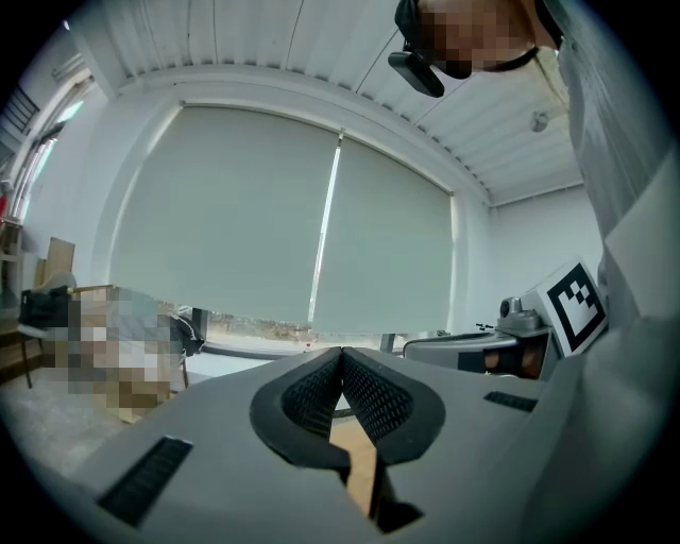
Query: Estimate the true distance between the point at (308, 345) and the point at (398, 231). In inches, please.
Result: 54in or so.
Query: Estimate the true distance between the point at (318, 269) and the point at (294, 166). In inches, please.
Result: 36in or so.
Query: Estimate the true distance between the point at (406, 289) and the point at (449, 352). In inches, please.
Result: 64in or so.
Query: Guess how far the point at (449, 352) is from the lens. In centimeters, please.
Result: Close to 11cm.
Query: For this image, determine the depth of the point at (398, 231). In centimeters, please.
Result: About 158cm from the camera.
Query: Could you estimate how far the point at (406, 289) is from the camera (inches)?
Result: Approximately 63in.
